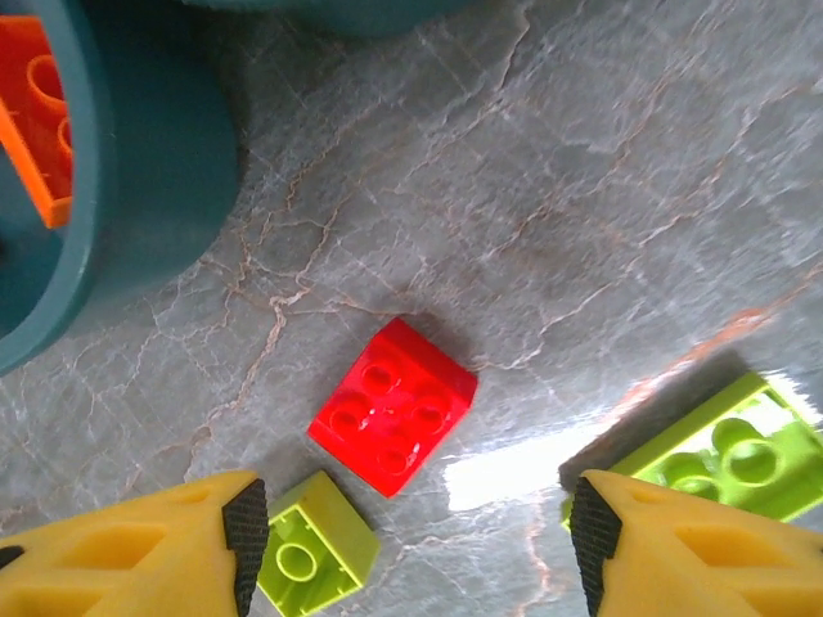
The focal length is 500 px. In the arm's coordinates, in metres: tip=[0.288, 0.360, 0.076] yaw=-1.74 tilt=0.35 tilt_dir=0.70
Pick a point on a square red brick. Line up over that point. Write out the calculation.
Square red brick: pixel (392, 426)
Going straight down, the gripper lands at: (459, 407)
Offset right in the image ≈ -0.018 m
Offset up in the image ≈ -0.007 m
Image right, in the arm's axes = (cos(yaw), sin(yaw)) = (cos(-1.74), sin(-1.74)) = (-0.168, -0.986)
Image up, in the arm's axes = (-sin(yaw), cos(yaw)) = (0.986, -0.168)
Move = offset right * image right + offset up * image up = -0.018 * (-0.168, -0.986) + (-0.007) * (0.986, -0.168) = (-0.004, 0.019) m
Target = tip + move = (0.288, 0.360) + (-0.004, 0.019) = (0.284, 0.379) m
Length of the move = sqrt((-0.004)^2 + 0.019^2) = 0.019 m
Lined up to begin with (within 0.02 m)? 0.019 < 0.02, so yes
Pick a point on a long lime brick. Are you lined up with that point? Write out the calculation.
Long lime brick: pixel (714, 450)
Going straight down, the gripper lands at: (459, 407)
Offset right in the image ≈ 0.063 m
Offset up in the image ≈ -0.009 m
Image right, in the arm's axes = (cos(yaw), sin(yaw)) = (cos(-1.74), sin(-1.74)) = (-0.168, -0.986)
Image up, in the arm's axes = (-sin(yaw), cos(yaw)) = (0.986, -0.168)
Move = offset right * image right + offset up * image up = 0.063 * (-0.168, -0.986) + (-0.009) * (0.986, -0.168) = (-0.019, -0.061) m
Target = tip + move = (0.288, 0.360) + (-0.019, -0.061) = (0.269, 0.299) m
Length of the move = sqrt((-0.019)^2 + (-0.061)^2) = 0.064 m
Lined up (within 0.02 m)? 0.064 >= 0.02, so no
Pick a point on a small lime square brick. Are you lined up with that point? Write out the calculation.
Small lime square brick: pixel (310, 557)
Going straight down, the gripper lands at: (459, 407)
Offset right in the image ≈ -0.044 m
Offset up in the image ≈ -0.054 m
Image right, in the arm's axes = (cos(yaw), sin(yaw)) = (cos(-1.74), sin(-1.74)) = (-0.168, -0.986)
Image up, in the arm's axes = (-sin(yaw), cos(yaw)) = (0.986, -0.168)
Move = offset right * image right + offset up * image up = -0.044 * (-0.168, -0.986) + (-0.054) * (0.986, -0.168) = (-0.046, 0.052) m
Target = tip + move = (0.288, 0.360) + (-0.046, 0.052) = (0.242, 0.412) m
Length of the move = sqrt((-0.046)^2 + 0.052^2) = 0.069 m
Lined up (within 0.02 m)? 0.069 >= 0.02, so no
